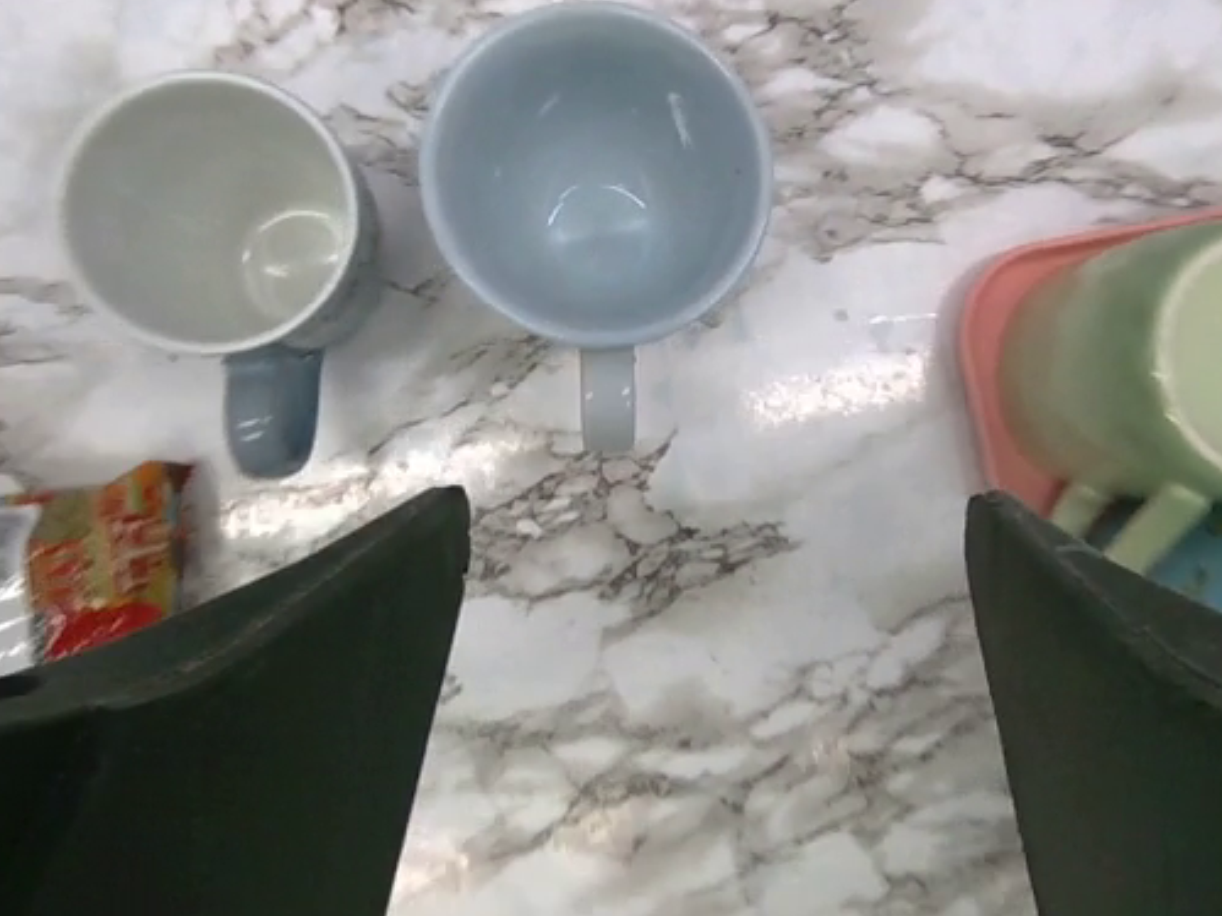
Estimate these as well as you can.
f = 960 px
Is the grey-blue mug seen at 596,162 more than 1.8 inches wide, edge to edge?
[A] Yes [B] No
[A] Yes
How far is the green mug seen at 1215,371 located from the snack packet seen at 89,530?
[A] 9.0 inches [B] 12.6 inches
[B] 12.6 inches
